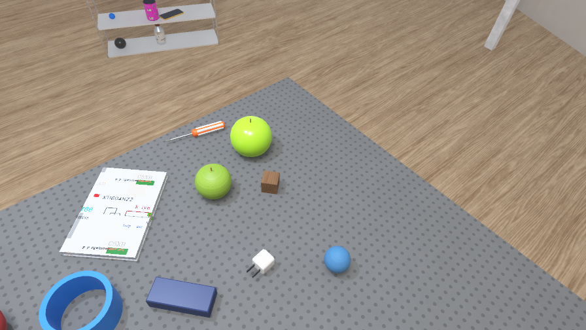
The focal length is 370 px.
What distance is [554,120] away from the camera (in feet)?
6.98

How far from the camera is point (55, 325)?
0.51 meters

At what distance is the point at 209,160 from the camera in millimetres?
745

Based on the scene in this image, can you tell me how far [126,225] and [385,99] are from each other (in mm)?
1828

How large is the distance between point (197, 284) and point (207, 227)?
0.12 metres

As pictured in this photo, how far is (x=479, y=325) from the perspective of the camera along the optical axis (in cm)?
55.6

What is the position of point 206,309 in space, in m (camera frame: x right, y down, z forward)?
(-0.124, 0.207, 0.527)

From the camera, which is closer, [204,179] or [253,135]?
[204,179]

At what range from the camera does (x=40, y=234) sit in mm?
618

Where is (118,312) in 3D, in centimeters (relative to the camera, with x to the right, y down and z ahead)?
(-25.1, 21.2, 53.0)

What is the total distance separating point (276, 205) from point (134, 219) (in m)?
0.25

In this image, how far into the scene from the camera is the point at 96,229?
61.5cm

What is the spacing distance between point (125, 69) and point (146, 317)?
2.05 meters

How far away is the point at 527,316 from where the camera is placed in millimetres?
569

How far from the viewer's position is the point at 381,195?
70.8cm

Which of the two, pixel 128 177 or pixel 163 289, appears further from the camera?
pixel 128 177

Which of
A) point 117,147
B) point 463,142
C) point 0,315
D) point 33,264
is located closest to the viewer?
point 0,315
